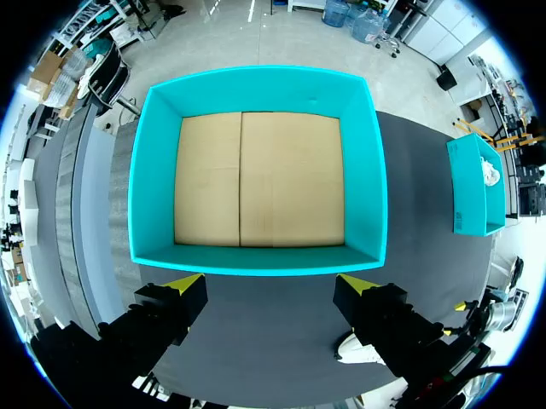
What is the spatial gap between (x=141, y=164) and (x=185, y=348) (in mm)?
476

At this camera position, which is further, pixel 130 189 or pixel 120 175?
pixel 120 175

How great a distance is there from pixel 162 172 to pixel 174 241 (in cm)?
14.6

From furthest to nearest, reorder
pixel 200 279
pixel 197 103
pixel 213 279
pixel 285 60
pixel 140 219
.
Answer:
pixel 285 60, pixel 213 279, pixel 197 103, pixel 140 219, pixel 200 279

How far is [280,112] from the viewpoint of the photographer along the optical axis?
1.130 feet

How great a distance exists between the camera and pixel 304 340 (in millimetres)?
347

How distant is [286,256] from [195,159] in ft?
0.85

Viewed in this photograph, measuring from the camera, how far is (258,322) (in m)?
0.35

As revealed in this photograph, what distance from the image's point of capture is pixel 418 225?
0.35 meters

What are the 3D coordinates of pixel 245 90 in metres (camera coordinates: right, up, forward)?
(-0.047, 0.210, 0.268)

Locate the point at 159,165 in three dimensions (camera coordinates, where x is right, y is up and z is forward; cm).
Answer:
(-20.6, 8.0, 28.1)

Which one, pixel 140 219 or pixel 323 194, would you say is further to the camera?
pixel 323 194

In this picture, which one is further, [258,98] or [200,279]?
[258,98]

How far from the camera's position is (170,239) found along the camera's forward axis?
12.65 inches

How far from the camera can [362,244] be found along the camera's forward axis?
0.27m

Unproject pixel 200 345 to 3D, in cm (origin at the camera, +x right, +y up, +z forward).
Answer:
(-18.5, -35.8, 34.5)

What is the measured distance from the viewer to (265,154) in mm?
344

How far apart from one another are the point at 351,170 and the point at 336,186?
1.83 inches

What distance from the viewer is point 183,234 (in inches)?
13.39

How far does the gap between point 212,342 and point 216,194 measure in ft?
1.21

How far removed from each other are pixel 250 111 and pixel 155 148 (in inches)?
8.10

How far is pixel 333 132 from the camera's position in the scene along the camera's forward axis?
0.35 metres

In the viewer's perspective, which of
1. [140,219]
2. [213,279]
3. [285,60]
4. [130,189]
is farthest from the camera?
[285,60]
